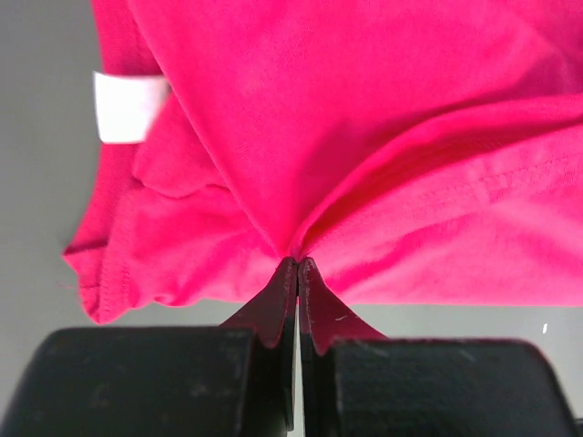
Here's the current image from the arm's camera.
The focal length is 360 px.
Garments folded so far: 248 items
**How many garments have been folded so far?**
248 items

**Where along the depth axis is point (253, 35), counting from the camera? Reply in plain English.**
Somewhere near 5.1 inches.

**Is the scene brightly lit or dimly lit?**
Brightly lit

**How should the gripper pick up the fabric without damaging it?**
Pinch a fold gently and lift slowly

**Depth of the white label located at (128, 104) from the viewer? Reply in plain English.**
Estimated at 5.2 inches.

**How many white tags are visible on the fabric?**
One

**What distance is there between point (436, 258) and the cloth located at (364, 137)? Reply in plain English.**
~3.4 inches

